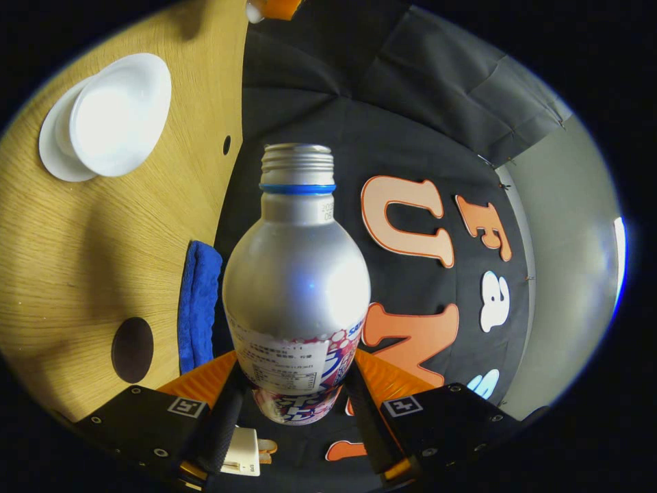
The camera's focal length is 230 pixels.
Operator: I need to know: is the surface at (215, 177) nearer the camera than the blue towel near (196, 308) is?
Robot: No.
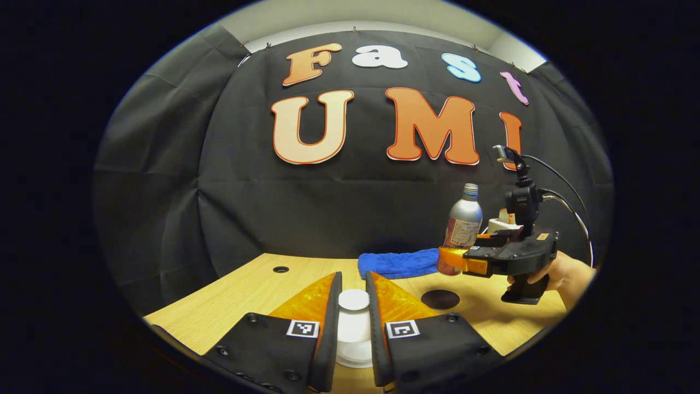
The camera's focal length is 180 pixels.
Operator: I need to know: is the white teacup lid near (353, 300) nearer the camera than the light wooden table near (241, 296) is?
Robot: Yes.
